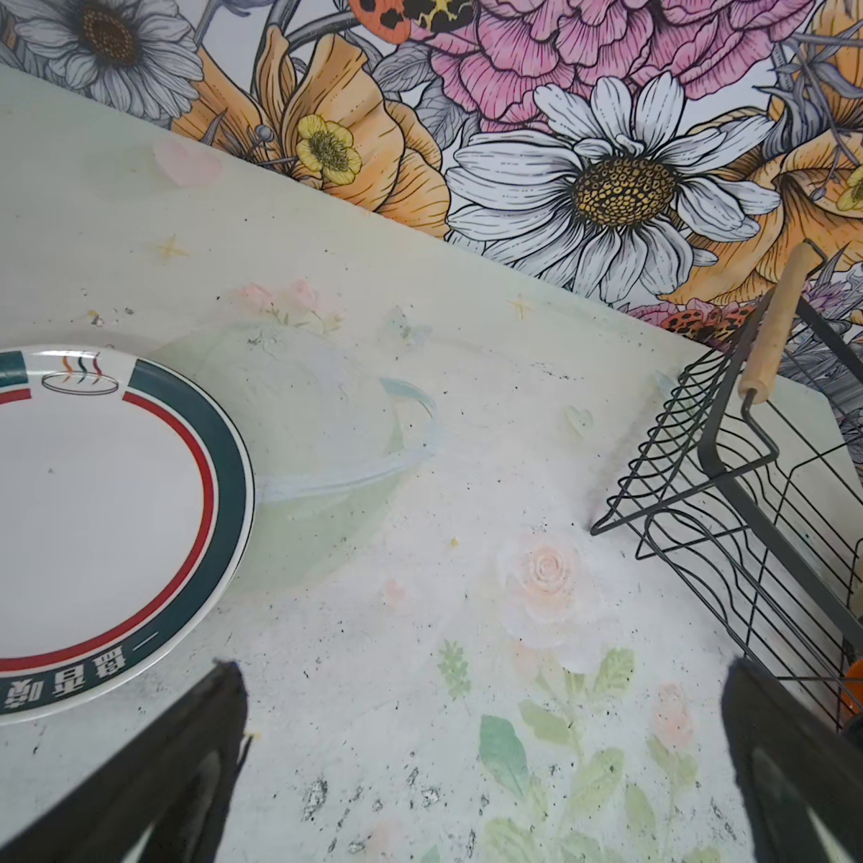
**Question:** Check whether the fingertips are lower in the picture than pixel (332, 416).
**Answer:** yes

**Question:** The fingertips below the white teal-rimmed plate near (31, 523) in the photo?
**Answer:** yes

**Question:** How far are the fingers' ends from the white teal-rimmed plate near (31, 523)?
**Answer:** 0.279 m

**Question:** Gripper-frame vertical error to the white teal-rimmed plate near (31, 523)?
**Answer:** 0.070 m down

